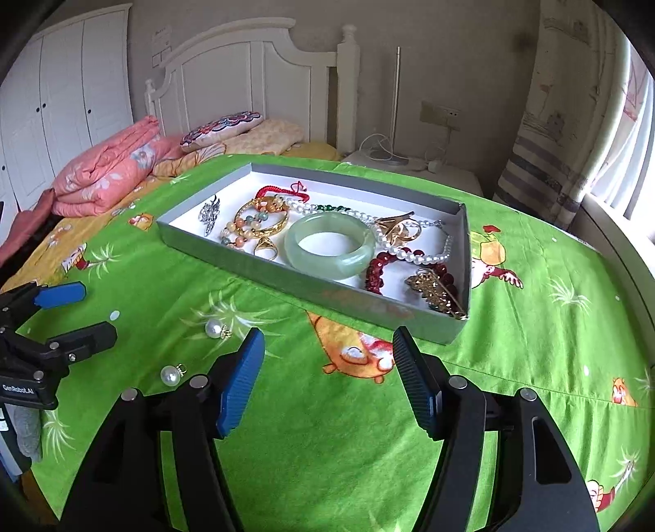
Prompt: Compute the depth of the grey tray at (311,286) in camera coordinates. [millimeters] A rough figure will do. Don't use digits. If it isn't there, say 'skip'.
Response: one hundred seventy millimetres

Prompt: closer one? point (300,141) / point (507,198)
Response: point (507,198)

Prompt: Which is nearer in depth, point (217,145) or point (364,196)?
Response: point (364,196)

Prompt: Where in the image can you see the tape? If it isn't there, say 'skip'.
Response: skip

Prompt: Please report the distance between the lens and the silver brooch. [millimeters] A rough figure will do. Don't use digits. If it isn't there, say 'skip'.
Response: two hundred sixty millimetres

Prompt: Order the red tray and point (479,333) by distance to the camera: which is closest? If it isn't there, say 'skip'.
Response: skip

